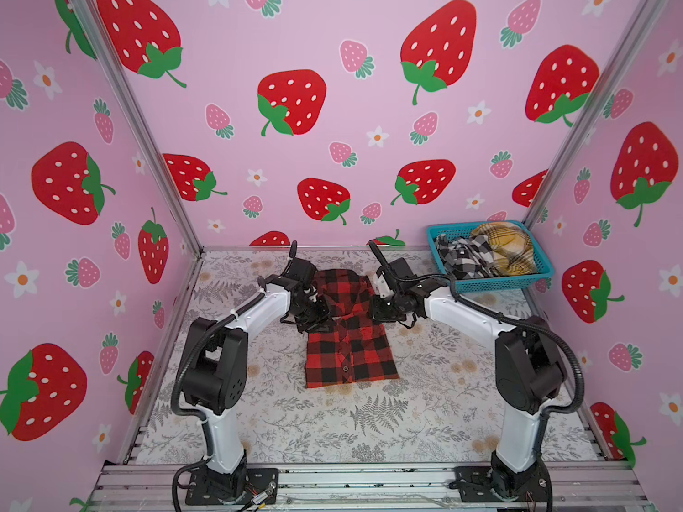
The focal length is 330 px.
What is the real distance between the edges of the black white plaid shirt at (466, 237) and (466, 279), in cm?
17.9
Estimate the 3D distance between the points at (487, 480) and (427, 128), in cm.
90.3
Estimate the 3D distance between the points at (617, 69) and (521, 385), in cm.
81.7
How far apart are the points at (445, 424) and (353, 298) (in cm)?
44.0
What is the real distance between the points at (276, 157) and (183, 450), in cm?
82.1
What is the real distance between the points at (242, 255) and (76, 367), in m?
0.616
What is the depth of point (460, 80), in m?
0.841
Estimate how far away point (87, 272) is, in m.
0.731
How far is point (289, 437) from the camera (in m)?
0.827
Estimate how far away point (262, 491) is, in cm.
72.6
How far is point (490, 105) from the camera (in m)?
0.895
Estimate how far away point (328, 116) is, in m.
0.909
